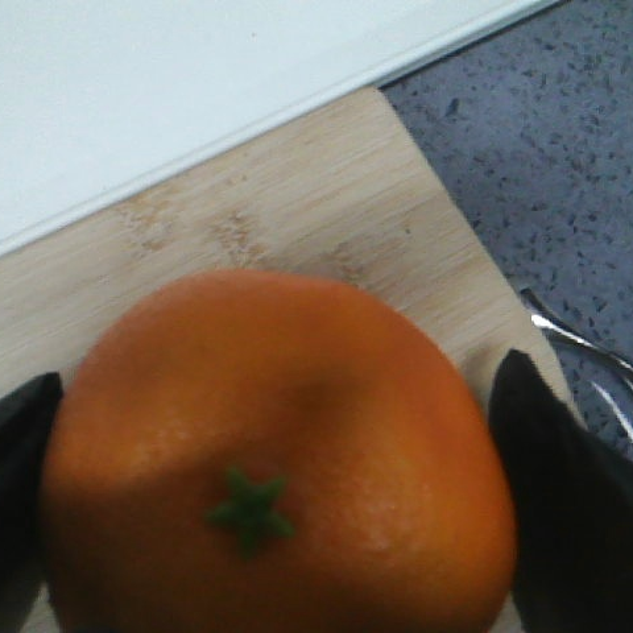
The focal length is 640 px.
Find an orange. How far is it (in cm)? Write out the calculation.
Location: (289, 385)
Edge pixels: (48, 451), (495, 451)
Size in pixels = 495 − 48 = 447 px
Actual size ≈ 6.3 cm
Depth = focal length × actual size / size in pixels = 640 × 6.3 / 447 = 9.0 cm
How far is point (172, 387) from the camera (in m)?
0.086
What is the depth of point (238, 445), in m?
0.081
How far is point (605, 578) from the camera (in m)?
0.076
